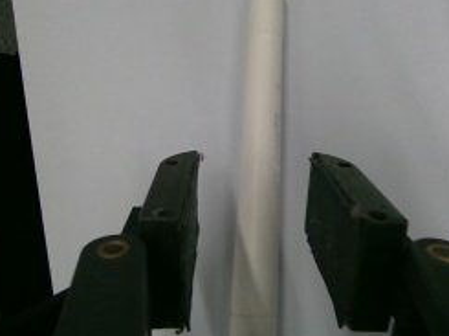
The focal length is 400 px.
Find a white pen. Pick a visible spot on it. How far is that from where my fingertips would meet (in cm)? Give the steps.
Where the fingertips would meet: at (245, 184), depth: about 11.2 cm
White pen: at (261, 145), depth: about 12.6 cm
Ahead = object depth - fingertip depth = 12.6 - 11.2 = 1.4 cm
Right of the fingertips: about 0.6 cm
Down from the fingertips: about -1.1 cm
Total distance = sqrt(ahead^2 + right^2 + down^2) = sqrt(1.4^2 + 0.6^2 + (-1.1)^2) = 1.9 cm
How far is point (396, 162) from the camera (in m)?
0.132
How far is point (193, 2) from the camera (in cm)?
15.9
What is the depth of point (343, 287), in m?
0.078
